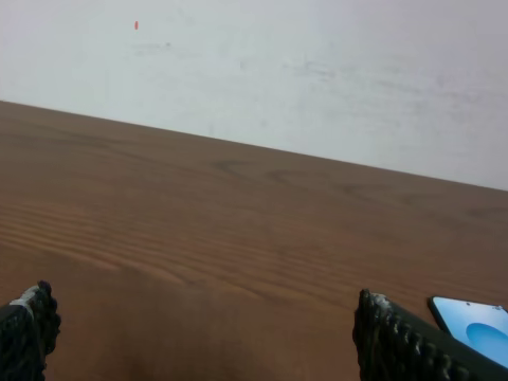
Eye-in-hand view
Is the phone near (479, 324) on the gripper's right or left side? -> From what I can see, right.
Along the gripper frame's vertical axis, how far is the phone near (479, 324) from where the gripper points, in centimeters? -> Should be 17.7 cm down.
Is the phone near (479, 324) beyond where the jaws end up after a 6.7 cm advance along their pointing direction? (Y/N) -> Y.
